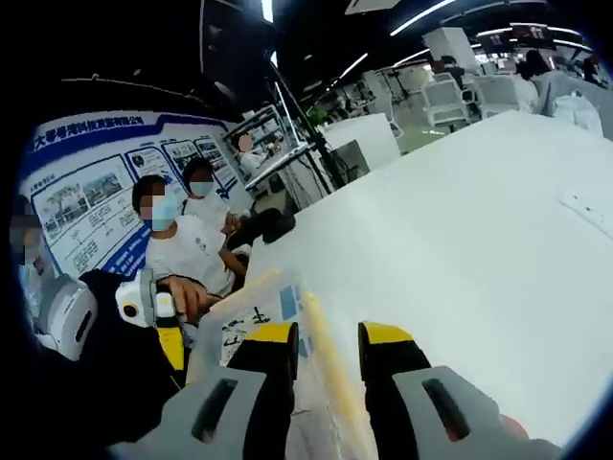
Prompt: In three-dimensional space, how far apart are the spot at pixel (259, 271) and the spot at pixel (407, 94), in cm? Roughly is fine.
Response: ~558 cm

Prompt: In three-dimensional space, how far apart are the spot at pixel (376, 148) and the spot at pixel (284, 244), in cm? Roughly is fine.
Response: ~169 cm

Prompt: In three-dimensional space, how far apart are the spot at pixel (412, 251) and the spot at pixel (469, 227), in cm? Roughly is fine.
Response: ~9 cm

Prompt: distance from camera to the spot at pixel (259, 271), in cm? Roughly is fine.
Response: ~42 cm

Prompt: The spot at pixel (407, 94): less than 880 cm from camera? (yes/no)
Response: yes

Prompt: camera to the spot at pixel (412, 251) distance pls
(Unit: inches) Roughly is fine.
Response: ~10 in

